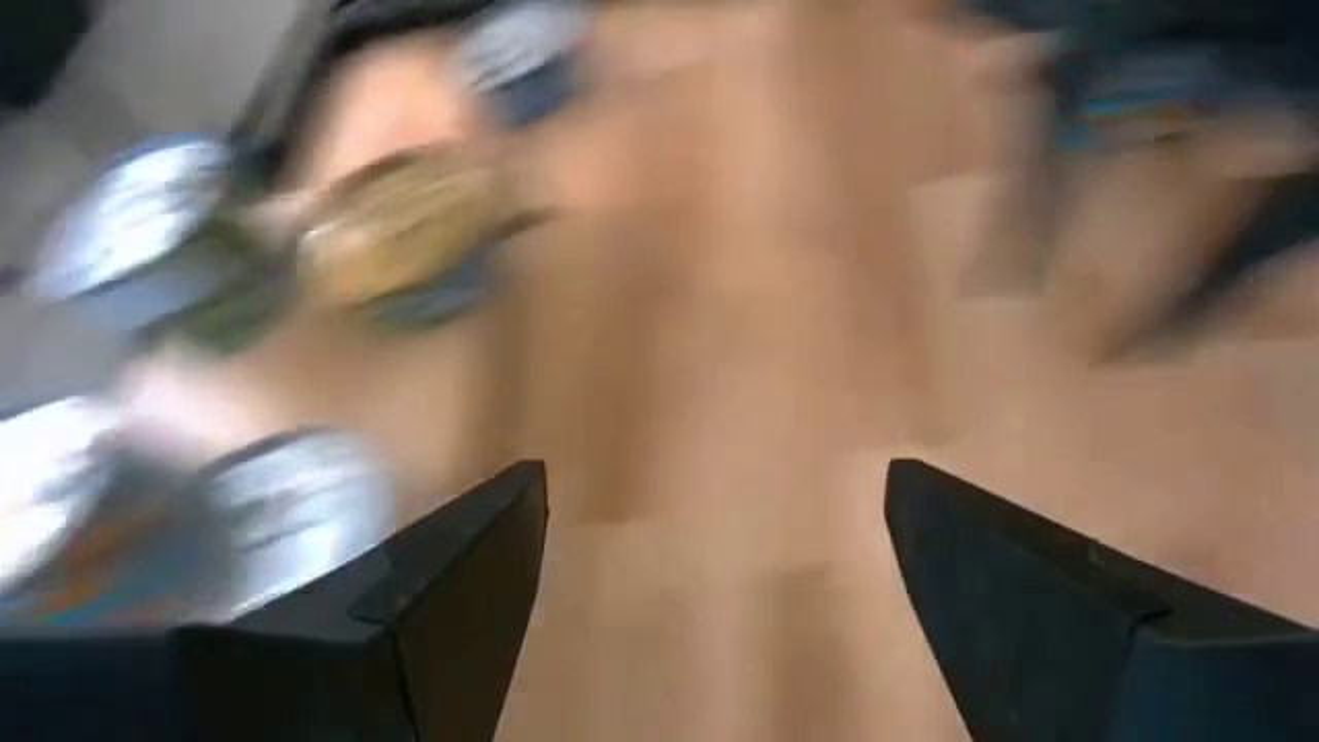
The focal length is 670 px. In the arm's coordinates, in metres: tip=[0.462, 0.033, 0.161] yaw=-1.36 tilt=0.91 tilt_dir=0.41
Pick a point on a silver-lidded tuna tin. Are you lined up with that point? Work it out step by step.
Silver-lidded tuna tin: at (157, 260)
Spot straight below the gripper: (807, 650)
Offset right in the image ≈ -0.247 m
Offset up in the image ≈ 0.147 m
Image right, in the arm's axes = (cos(yaw), sin(yaw)) = (cos(-1.36), sin(-1.36)) = (0.209, -0.978)
Image up, in the arm's axes = (-sin(yaw), cos(yaw)) = (0.978, 0.209)
Move = offset right · image right + offset up · image up = -0.247 · (0.209, -0.978) + 0.147 · (0.978, 0.209) = (0.092, 0.272) m
Goal = tip + move = (0.462, 0.033) + (0.092, 0.272) = (0.554, 0.305) m
Distance to move = √(0.092² + 0.272²) = 0.287 m
Lined up (within 0.02 m)? 0.287 ≥ 0.02, so no
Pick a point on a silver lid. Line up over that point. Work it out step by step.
Silver lid: at (149, 203)
Spot straight below the gripper: (807, 650)
Offset right in the image ≈ -0.259 m
Offset up in the image ≈ 0.178 m
Image right, in the arm's axes = (cos(yaw), sin(yaw)) = (cos(-1.36), sin(-1.36)) = (0.209, -0.978)
Image up, in the arm's axes = (-sin(yaw), cos(yaw)) = (0.978, 0.209)
Move = offset right · image right + offset up · image up = -0.259 · (0.209, -0.978) + 0.178 · (0.978, 0.209) = (0.120, 0.291) m
Goal = tip + move = (0.462, 0.033) + (0.120, 0.291) = (0.582, 0.324) m
Distance to move = √(0.120² + 0.291²) = 0.315 m
Lined up before the move (within 0.02 m)? 0.315 ≥ 0.02, so no
